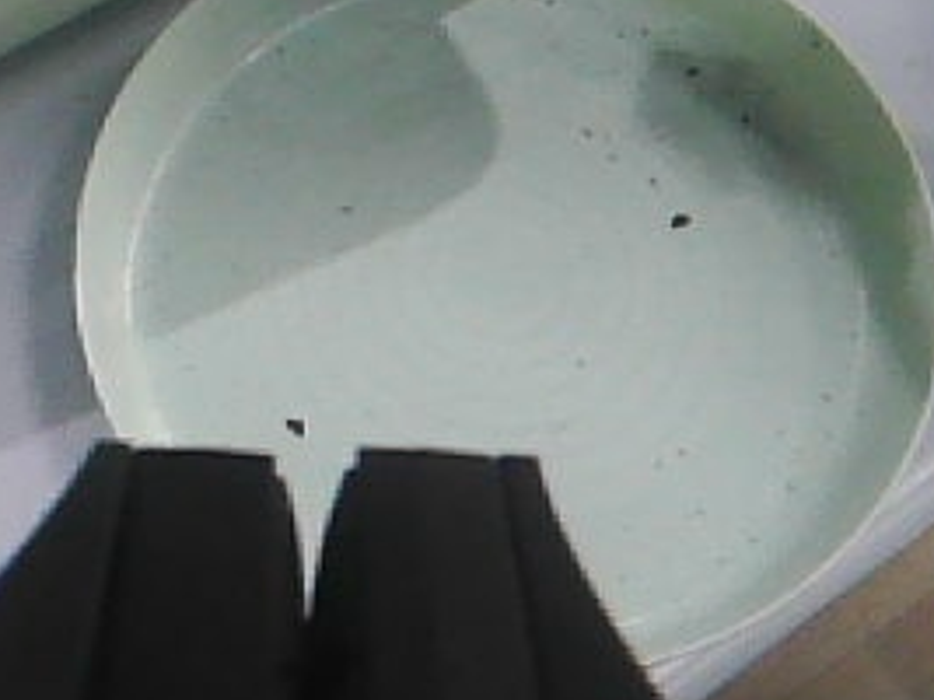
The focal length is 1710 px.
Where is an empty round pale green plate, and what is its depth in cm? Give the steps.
Position in the image: (215, 106)
Endpoints: (120, 88), (932, 405)
Size in the image = √((932 − 120)² + (405 − 88)²) = 872 px
True size ≈ 18.5 cm
Depth = focal length × true size / size in the image = 1710 × 18.5 / 872 = 36.3 cm
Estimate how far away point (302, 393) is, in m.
0.367
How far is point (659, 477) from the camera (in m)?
0.358
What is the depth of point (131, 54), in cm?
41.3
